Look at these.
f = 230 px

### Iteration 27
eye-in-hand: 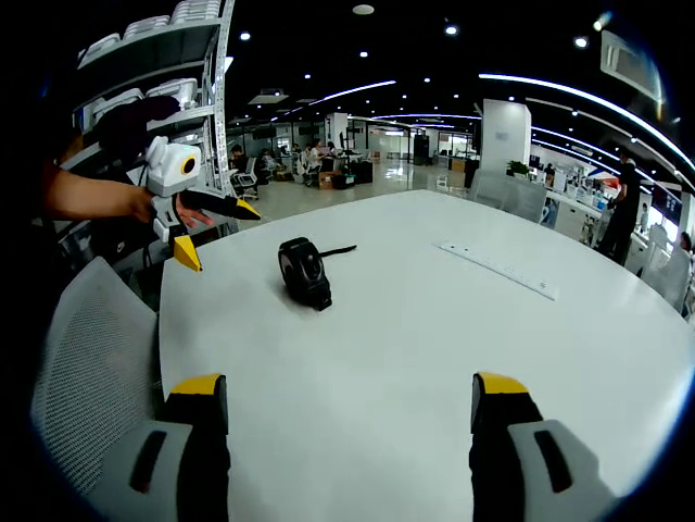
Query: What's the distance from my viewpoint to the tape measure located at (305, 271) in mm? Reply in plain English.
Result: Approximately 308 mm.

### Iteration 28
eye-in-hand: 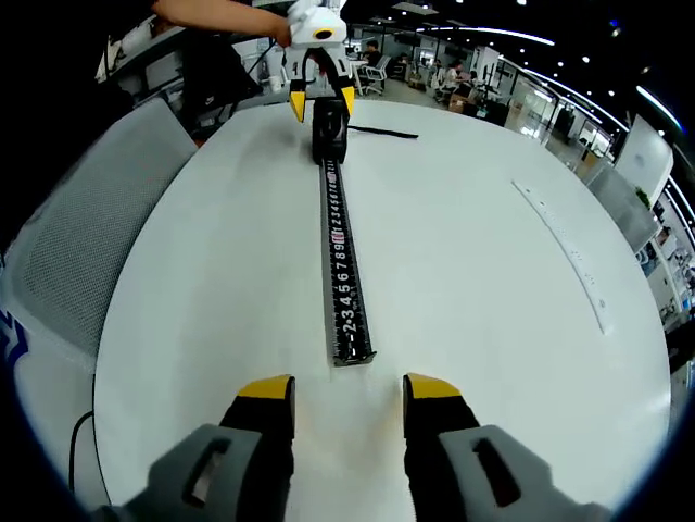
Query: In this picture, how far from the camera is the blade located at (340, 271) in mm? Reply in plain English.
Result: Roughly 170 mm from the viewpoint.

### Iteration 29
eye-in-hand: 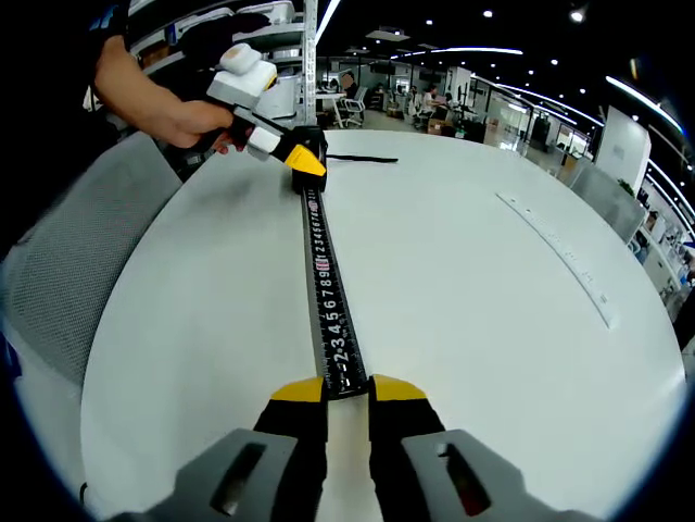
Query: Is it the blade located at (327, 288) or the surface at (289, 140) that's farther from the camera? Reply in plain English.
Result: the surface at (289, 140)
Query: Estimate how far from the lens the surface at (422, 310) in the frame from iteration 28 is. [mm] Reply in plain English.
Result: 169 mm from the camera.
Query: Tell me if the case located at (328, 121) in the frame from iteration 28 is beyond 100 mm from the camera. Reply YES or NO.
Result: YES
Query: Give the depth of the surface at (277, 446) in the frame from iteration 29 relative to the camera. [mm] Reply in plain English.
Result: 50 mm or so.
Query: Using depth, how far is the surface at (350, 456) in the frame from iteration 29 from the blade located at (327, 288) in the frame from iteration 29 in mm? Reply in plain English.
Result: Just about 113 mm.
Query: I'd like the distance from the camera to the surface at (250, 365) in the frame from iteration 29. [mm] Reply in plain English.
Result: 130 mm.
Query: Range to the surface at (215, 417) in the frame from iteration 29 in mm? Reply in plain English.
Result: Estimated at 102 mm.
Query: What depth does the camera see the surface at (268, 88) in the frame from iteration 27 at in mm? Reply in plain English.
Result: About 3915 mm.
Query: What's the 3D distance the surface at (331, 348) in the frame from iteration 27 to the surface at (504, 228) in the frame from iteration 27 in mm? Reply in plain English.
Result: That's roughly 685 mm.
